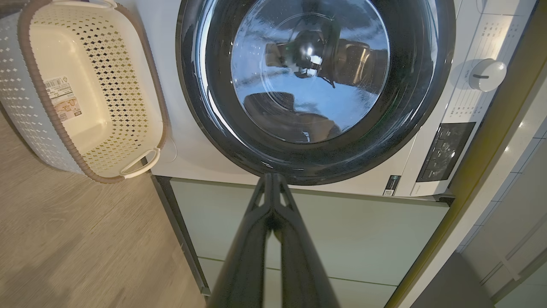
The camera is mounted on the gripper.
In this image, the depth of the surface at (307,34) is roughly 0.388 m.
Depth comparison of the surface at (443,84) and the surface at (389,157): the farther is the surface at (389,157).
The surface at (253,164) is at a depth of 0.477 m.
